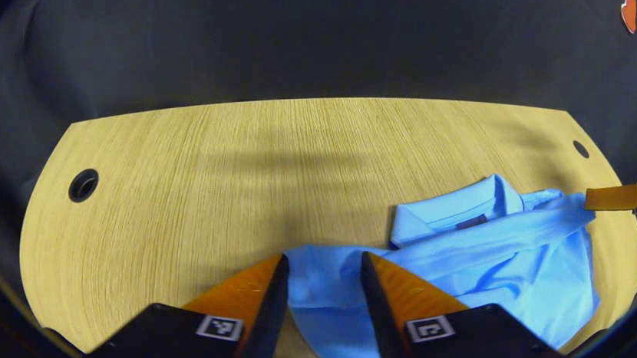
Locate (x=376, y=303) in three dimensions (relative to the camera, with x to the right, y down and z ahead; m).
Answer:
(0.028, 0.070, 0.104)

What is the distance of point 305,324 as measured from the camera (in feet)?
0.480

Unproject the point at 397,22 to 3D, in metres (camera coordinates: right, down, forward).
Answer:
(0.080, -0.178, 0.191)

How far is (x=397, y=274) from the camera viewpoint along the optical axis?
0.124 meters

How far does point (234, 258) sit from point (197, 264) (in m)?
0.032

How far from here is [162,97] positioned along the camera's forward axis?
0.258m

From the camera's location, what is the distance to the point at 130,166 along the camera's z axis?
0.718 ft

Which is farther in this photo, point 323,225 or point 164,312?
point 323,225

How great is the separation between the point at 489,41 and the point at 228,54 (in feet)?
1.034

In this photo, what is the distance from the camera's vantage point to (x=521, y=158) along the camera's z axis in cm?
26.1

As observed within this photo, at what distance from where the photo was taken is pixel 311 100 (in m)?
0.304

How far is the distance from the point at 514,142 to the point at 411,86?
7.59 inches

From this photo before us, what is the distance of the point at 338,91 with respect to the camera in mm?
292

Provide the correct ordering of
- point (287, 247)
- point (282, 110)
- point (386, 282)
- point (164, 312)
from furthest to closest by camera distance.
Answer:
point (282, 110) > point (287, 247) > point (386, 282) > point (164, 312)

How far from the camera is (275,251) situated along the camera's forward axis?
0.597 ft

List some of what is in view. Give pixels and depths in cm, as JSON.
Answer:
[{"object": "desk", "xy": [202, 181], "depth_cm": 21.7}]

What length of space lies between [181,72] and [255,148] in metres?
0.139

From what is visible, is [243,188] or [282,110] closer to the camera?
[243,188]
